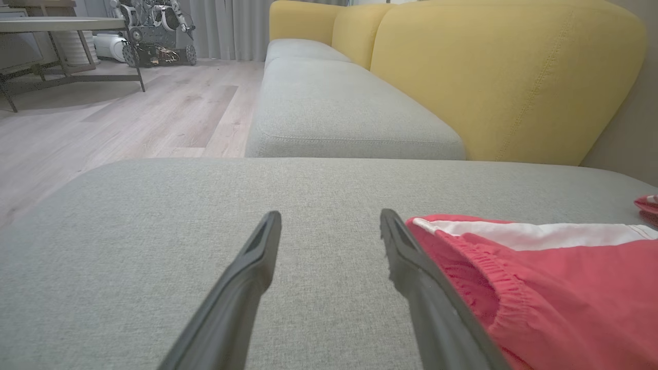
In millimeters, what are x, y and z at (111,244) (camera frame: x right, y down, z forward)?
(-200, 45, 224)

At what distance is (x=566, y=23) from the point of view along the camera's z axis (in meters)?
0.480

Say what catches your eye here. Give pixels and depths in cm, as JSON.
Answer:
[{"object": "waistband", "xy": [493, 278], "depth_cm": 14.5}]

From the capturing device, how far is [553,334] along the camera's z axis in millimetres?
129

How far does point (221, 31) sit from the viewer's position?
9.980 feet

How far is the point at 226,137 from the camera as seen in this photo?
4.287ft

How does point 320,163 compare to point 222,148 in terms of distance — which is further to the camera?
point 222,148

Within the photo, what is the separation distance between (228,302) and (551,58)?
0.732 meters

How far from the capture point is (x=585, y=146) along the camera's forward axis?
0.631 meters

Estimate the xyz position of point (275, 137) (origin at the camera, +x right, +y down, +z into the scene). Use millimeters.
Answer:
(-120, -130, 562)

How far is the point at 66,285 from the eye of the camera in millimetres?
188

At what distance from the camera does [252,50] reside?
3232 millimetres

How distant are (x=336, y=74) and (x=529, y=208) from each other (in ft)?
2.948

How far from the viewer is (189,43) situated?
2711 mm

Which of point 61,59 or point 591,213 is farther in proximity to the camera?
point 61,59

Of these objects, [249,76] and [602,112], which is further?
[249,76]

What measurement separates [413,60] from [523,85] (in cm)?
54.4

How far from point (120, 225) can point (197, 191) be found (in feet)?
0.272
